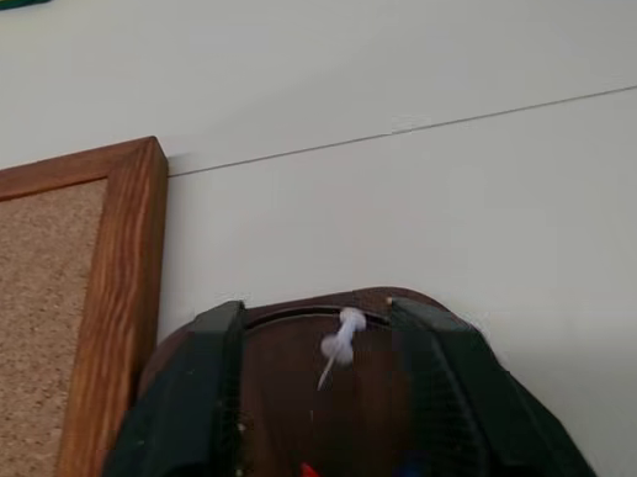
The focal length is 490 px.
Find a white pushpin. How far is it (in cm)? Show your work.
Position in the image: (341, 337)
Edge pixels: (324, 383), (353, 308)
Apparent size = sqrt((353 - 324)^2 + (383 - 308)^2) = 80 px
Physical size ≈ 2.2 cm
Depth = focal length * physical size / apparent size = 490 * 2.2 / 80 = 13.5 cm
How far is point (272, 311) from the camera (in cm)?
14.5
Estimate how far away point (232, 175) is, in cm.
18.5
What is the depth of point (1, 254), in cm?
18.1
